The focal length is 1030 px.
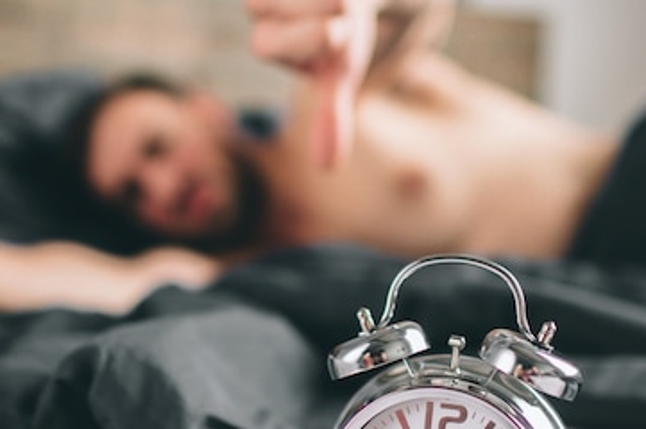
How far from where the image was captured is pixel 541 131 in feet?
6.22

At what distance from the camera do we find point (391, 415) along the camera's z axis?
0.59 m

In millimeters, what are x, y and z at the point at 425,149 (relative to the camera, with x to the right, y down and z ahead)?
(176, -112, 1789)

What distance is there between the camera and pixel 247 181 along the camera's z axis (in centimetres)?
183

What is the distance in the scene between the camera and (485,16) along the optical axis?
2504 mm

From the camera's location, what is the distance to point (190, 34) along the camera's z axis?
2.12 metres

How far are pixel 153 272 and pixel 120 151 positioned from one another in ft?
0.75

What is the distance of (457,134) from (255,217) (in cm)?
39

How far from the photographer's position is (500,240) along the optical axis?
1.69 meters

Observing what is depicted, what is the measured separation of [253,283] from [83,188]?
614 millimetres

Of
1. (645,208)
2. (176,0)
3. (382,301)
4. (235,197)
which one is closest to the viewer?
(382,301)

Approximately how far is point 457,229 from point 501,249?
9 cm

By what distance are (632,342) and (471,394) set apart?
399 mm

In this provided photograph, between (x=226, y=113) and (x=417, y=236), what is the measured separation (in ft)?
1.53

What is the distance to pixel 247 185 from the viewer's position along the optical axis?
6.00 ft

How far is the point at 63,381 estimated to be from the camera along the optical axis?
0.76 m

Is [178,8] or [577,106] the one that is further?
[577,106]

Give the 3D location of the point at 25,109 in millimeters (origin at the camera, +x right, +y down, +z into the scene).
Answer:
(-494, -174, 1717)

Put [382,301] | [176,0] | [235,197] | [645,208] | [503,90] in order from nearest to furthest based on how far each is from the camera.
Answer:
1. [382,301]
2. [645,208]
3. [235,197]
4. [176,0]
5. [503,90]

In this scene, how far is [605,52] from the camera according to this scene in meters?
2.93

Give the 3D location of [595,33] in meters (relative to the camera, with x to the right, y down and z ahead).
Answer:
(0.76, -0.50, 2.90)

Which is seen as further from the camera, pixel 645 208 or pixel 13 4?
pixel 13 4

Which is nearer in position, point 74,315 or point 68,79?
point 74,315
